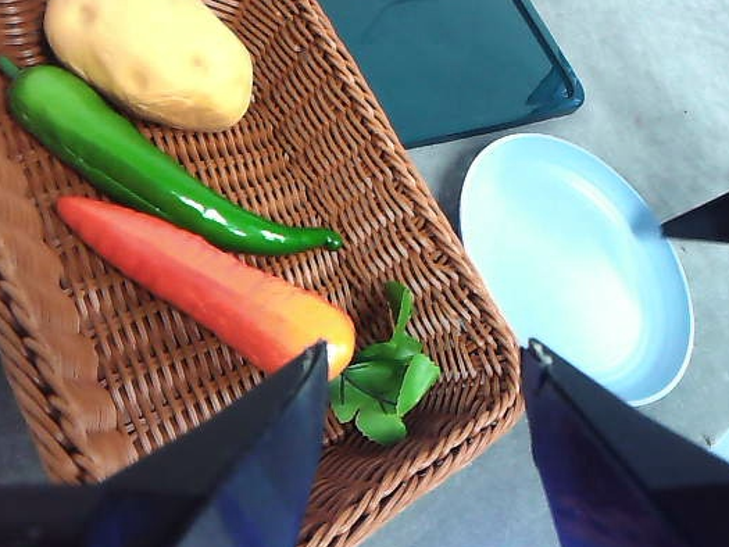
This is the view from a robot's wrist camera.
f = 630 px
**Of the two objects the green vegetable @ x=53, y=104 and the basket @ x=113, y=372, which is at the smaller distance from the gripper's fingertips?**
basket

**How should the gripper move sideways to get away from the tan potato: to the left or to the right?**
right

**Which side is the tan potato on compared to the orange-red carrot in the image, right or left?**
left

